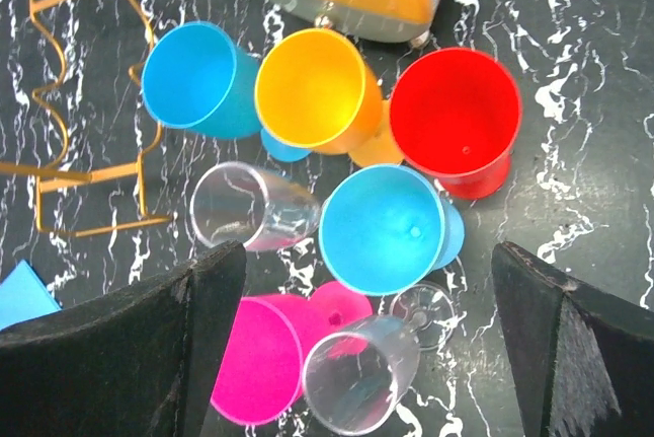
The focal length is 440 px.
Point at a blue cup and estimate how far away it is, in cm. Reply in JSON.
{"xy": [199, 74], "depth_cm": 37.4}
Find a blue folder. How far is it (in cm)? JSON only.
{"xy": [20, 302], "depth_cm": 56.3}
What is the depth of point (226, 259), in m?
0.132
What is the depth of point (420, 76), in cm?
29.3
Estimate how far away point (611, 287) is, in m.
0.393
